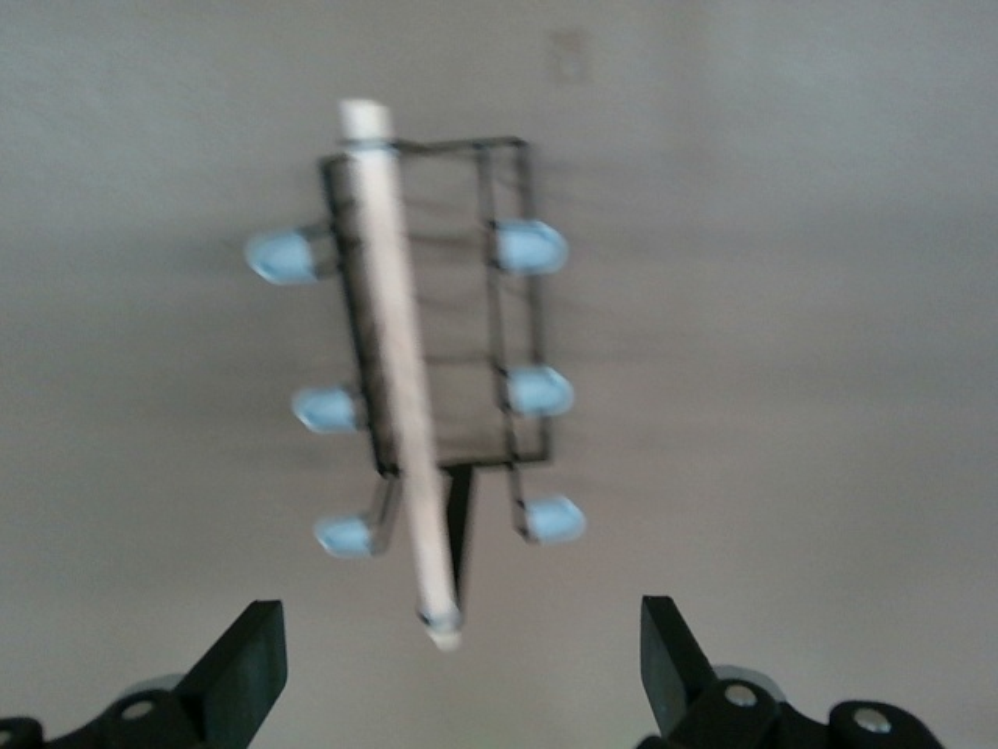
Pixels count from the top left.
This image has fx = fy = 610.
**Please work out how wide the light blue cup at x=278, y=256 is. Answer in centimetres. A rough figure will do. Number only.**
3

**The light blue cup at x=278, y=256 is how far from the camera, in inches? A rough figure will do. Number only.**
10

